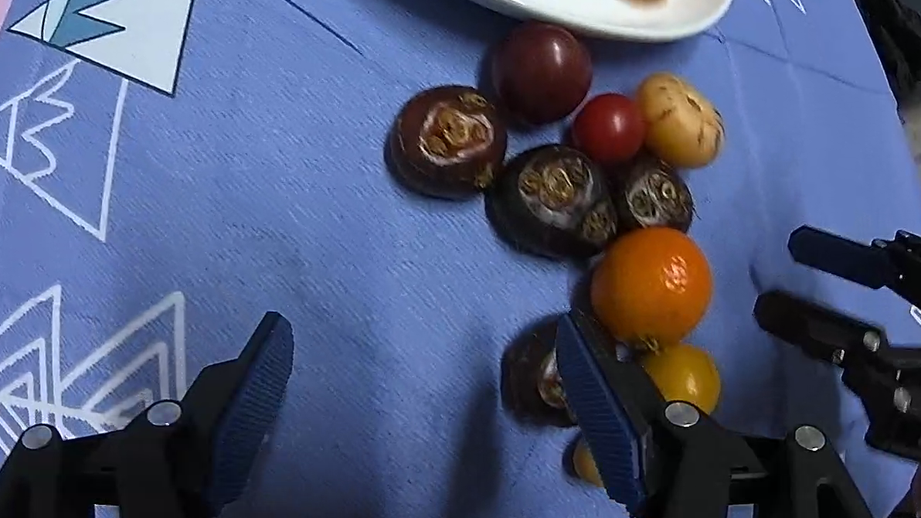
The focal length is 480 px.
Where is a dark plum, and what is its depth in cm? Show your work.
Location: (541, 72)
Opposite edges: (505, 37), (573, 111)
Size in pixels = √((573 - 505)² + (111 - 37)²) = 100 px
Physical size ≈ 3.7 cm
Distance from the camera = focal length × physical size / size in pixels = 480 × 3.7 / 100 = 17.8 cm
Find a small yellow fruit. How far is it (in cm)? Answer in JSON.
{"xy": [681, 376], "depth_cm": 14.7}
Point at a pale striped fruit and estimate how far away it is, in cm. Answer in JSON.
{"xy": [679, 119], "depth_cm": 17.2}
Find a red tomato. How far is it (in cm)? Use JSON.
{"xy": [610, 127], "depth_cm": 17.2}
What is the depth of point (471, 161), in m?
0.161
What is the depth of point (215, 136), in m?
0.164
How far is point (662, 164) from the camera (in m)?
0.180
